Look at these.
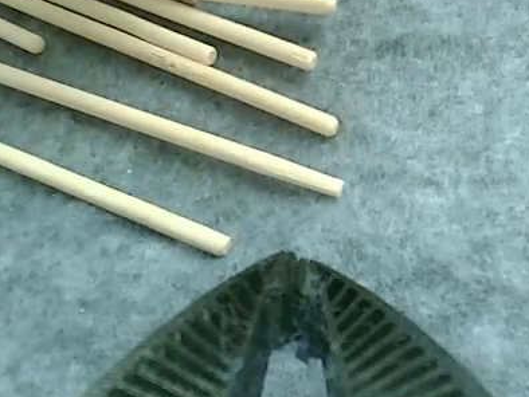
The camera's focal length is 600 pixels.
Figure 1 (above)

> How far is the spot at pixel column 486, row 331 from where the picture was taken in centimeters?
13.9
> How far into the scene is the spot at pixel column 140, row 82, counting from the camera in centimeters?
17.9
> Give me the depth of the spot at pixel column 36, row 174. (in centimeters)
17.6
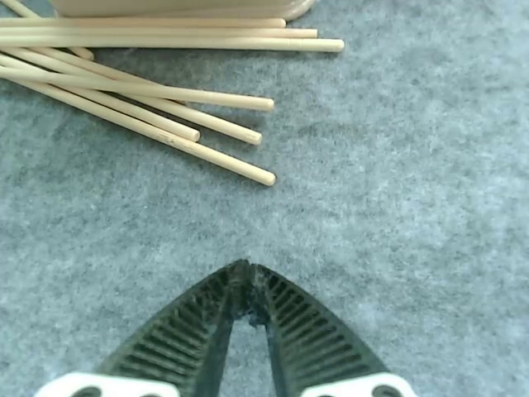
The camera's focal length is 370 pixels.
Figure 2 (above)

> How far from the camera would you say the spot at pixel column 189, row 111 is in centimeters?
17.4
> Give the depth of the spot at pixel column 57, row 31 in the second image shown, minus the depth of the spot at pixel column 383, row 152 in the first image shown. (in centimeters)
3.4
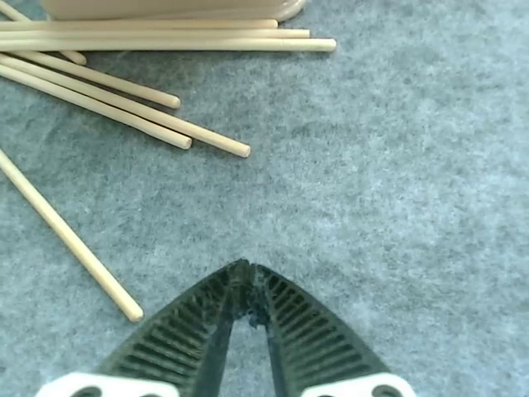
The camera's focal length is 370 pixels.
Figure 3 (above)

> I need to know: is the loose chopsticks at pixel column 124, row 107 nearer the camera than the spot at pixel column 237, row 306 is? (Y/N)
N
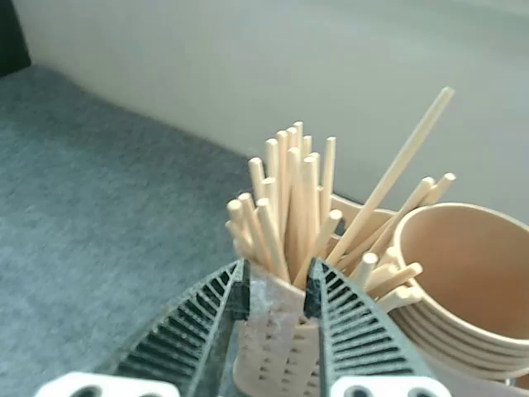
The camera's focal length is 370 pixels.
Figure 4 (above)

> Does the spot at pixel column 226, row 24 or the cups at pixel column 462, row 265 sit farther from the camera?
spot at pixel column 226, row 24
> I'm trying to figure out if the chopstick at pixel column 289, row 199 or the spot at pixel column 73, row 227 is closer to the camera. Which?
chopstick at pixel column 289, row 199
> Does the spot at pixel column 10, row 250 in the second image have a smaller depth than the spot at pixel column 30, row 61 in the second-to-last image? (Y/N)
Y
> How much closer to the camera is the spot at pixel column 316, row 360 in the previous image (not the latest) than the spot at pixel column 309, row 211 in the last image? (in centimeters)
9.9
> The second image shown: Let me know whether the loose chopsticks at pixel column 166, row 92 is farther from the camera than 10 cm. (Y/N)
Y
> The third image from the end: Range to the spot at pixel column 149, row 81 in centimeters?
18.2
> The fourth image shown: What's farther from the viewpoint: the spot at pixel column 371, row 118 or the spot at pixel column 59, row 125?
spot at pixel column 59, row 125
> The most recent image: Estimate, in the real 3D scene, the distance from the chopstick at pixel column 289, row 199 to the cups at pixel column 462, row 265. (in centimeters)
10.0
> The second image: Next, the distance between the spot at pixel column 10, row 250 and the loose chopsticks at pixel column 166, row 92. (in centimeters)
10.0
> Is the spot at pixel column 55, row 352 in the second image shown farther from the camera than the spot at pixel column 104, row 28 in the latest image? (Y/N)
N
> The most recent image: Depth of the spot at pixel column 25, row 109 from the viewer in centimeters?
53.0
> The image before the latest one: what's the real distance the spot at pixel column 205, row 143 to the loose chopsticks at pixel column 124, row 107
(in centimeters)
4.5
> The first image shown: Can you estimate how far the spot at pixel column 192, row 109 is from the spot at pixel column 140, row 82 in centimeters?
1.9
